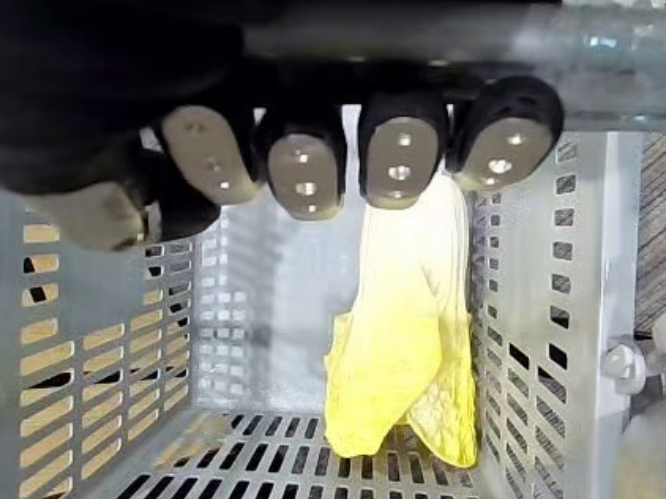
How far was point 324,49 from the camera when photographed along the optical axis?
70mm

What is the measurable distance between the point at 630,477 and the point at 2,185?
0.145 m

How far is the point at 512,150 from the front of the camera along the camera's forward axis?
76 millimetres

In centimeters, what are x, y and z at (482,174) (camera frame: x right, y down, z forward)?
(2.5, -1.3, 8.2)

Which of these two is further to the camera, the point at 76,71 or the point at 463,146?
the point at 463,146

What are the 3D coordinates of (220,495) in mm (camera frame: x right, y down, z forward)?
(-60, 130, 258)

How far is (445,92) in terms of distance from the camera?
7.7 cm

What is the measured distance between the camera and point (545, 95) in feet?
0.228

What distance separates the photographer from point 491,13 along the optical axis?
70mm

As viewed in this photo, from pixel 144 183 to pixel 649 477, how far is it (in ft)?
0.414

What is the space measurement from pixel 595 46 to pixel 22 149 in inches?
3.26

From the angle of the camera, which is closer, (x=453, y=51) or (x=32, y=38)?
(x=32, y=38)

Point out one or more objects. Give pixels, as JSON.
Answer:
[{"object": "yellow vegetable", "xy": [400, 330]}]

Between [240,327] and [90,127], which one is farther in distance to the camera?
[240,327]

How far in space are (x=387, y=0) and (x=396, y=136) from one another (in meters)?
0.020

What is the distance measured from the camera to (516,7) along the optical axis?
71 mm

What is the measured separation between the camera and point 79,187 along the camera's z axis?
0.235 feet

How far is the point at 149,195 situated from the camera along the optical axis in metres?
0.084
